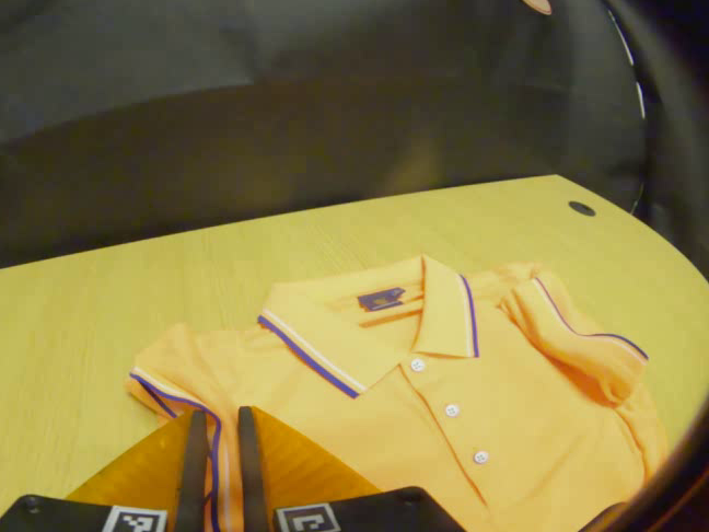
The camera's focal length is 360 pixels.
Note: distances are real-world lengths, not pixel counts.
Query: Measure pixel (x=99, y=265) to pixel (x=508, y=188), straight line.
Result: 60.7 cm.
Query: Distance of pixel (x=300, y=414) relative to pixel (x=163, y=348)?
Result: 10.0 cm.
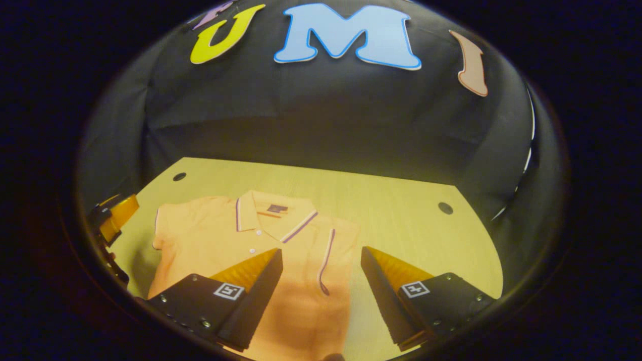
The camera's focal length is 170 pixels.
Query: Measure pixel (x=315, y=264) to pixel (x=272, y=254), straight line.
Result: 12.2 cm.
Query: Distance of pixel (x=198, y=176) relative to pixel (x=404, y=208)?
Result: 59.1 cm.
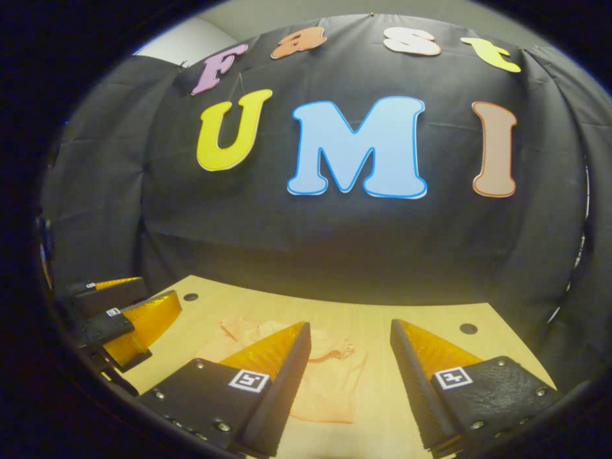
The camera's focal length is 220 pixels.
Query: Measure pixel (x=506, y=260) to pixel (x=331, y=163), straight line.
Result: 58.8 cm.
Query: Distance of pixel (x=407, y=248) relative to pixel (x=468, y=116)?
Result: 43.6 cm.
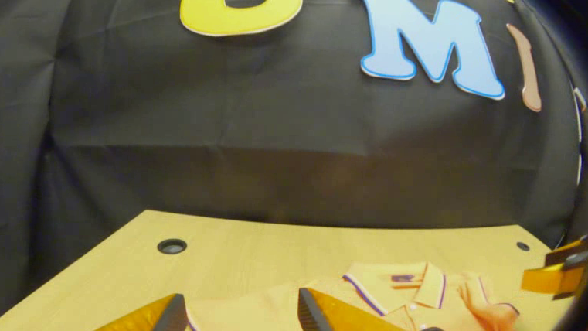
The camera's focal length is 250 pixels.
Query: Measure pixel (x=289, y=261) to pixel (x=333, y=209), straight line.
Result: 19.2 cm.
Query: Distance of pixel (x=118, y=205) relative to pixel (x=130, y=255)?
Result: 28.4 cm.
